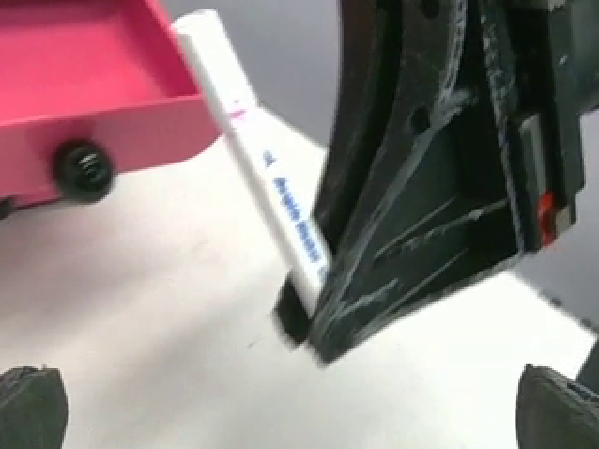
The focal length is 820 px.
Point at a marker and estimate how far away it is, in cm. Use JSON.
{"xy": [241, 117], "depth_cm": 22.7}
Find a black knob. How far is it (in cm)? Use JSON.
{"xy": [81, 166], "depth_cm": 36.7}
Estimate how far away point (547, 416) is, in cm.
13.0
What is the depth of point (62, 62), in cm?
43.3
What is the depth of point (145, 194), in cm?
57.5
